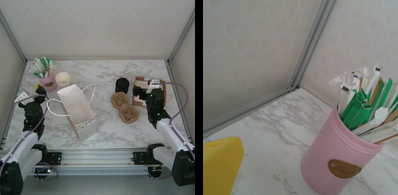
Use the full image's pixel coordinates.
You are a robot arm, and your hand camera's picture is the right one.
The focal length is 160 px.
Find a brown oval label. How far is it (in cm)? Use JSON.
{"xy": [345, 168], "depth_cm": 25.4}
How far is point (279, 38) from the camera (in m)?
0.410
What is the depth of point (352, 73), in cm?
26.8
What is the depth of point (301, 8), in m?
0.414
